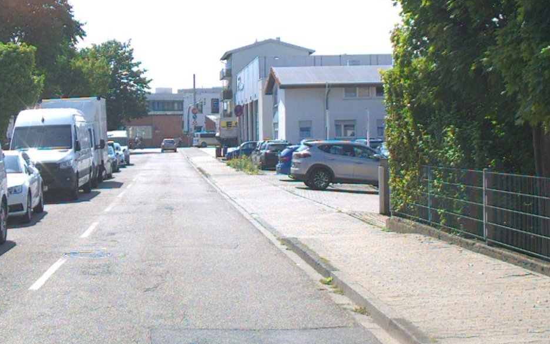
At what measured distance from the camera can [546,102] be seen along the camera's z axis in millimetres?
10445

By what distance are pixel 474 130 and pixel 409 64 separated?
190 centimetres

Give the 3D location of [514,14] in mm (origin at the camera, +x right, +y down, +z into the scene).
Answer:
(2684, -1691, 10969)

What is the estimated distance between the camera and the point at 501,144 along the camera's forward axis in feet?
45.7

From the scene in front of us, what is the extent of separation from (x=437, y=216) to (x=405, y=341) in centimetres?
704

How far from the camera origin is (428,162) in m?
15.2

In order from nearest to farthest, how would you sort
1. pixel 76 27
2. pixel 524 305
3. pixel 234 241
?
pixel 524 305
pixel 234 241
pixel 76 27

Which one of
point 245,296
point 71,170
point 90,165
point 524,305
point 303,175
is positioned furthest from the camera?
point 303,175

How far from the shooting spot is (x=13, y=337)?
24.8 feet

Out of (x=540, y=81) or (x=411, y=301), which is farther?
(x=540, y=81)

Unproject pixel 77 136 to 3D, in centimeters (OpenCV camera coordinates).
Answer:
(-590, -101, 2807)

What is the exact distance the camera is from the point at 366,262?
39.3 feet

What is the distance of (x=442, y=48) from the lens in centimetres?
1358

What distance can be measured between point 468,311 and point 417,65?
28.2ft

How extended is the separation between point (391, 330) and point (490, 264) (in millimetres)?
3319

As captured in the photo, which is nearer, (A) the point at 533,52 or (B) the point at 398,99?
(A) the point at 533,52

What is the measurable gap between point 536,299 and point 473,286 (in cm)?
114

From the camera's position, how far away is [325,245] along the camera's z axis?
13.9 metres

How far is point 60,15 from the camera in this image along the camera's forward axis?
50.3m

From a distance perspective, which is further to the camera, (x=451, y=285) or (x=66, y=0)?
(x=66, y=0)

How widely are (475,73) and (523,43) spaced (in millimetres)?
2115

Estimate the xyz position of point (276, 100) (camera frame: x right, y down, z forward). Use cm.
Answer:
(5, -558, 7832)

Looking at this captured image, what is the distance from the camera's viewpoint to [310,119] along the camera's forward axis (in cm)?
7211
